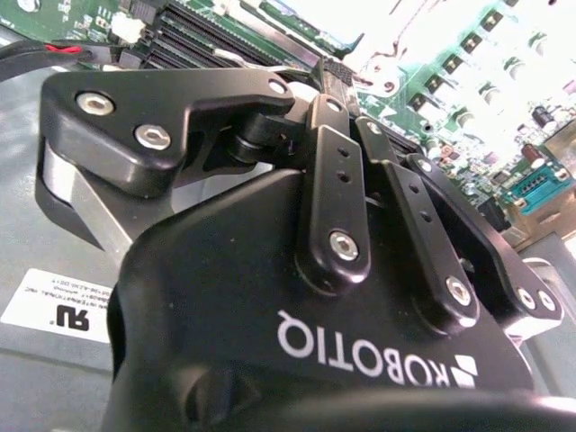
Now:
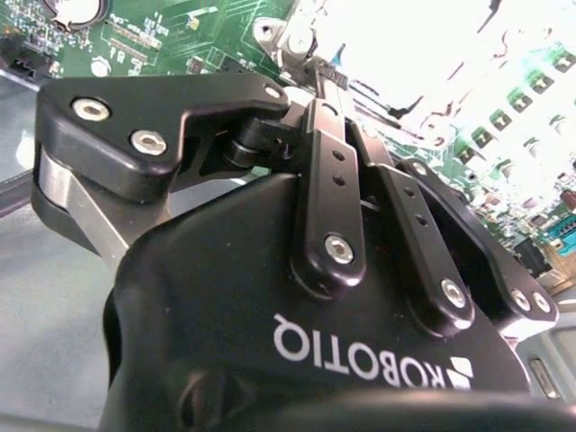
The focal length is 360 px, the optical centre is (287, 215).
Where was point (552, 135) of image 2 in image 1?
[508, 81]
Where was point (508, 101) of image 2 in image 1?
[459, 41]
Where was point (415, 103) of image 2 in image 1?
[356, 42]
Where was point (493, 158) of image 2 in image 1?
[448, 107]
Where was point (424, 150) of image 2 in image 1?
[375, 97]
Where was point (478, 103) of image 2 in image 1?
[426, 42]
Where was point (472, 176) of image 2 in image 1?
[427, 127]
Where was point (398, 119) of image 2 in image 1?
[341, 60]
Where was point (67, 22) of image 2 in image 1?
out of view
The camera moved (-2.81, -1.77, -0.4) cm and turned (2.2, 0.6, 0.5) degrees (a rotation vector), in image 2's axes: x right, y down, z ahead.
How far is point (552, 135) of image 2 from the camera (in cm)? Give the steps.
Match in image 1: (508, 81)
Lens distortion: small
With the camera's turn undone = (508, 81) rotated by (-2.2, -0.6, -0.5) degrees = (499, 95)
Parallax in x = 499 - 552 = -53 px
Pixels from centre = 499 - 287 = 212 px
Depth = (focal length * move right - pixels from centre * move ahead) / parallax = (360 * (-2.81) - 212 * (-0.4)) / (-53) = (-1011.6 - (-84.8)) / (-53) = -926.8 / (-53) = 17.5 cm
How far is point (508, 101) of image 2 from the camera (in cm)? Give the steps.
Match in image 1: (459, 41)
Lens distortion: small
With the camera's turn undone = (459, 41) rotated by (-2.2, -0.6, -0.5) degrees = (450, 57)
Parallax in x = 450 - 508 = -58 px
Pixels from centre = 450 - 287 = 163 px
Depth = (focal length * move right - pixels from centre * move ahead) / parallax = (360 * (-2.81) - 163 * (-0.4)) / (-58) = (-1011.6 - (-65.2)) / (-58) = -946.4 / (-58) = 16.3 cm
